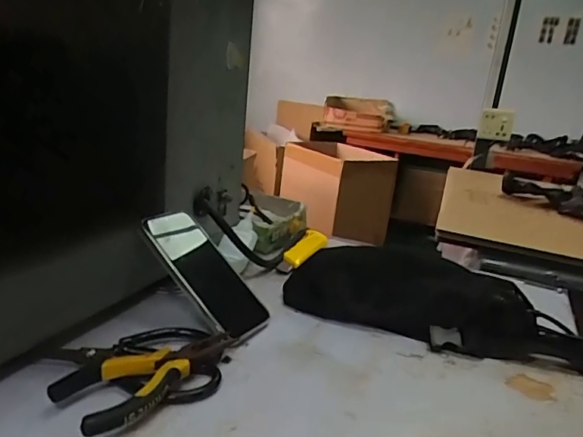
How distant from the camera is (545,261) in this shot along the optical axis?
800 millimetres

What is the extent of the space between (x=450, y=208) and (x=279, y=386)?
2.763 ft

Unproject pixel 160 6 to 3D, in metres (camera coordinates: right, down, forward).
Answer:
(-0.122, -0.197, 0.458)

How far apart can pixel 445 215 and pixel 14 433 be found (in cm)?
100.1

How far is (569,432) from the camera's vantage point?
41.1 cm

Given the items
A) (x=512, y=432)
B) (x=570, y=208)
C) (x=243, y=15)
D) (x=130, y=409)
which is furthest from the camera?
(x=570, y=208)

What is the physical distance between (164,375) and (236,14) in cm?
44.5

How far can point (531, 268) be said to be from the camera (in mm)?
798

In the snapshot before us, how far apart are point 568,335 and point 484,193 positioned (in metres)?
0.721

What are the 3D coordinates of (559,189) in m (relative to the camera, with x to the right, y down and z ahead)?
(0.684, -0.074, 1.259)

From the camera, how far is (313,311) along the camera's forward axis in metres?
0.580

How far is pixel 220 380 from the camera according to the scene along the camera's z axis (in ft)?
1.438

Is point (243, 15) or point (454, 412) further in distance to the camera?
point (243, 15)

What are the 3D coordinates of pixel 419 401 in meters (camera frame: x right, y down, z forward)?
(0.114, 0.163, 0.442)

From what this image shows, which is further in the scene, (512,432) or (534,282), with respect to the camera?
(534,282)

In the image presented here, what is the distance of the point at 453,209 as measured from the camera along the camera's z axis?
1165mm

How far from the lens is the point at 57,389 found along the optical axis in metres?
0.383

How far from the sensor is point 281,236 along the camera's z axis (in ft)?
2.580

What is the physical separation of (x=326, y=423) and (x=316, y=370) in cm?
7.6

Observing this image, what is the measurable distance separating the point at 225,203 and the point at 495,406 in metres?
0.427

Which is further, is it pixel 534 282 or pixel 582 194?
pixel 582 194

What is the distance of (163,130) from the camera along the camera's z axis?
55.3 centimetres

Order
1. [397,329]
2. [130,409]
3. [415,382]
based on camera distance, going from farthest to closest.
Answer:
[397,329], [415,382], [130,409]
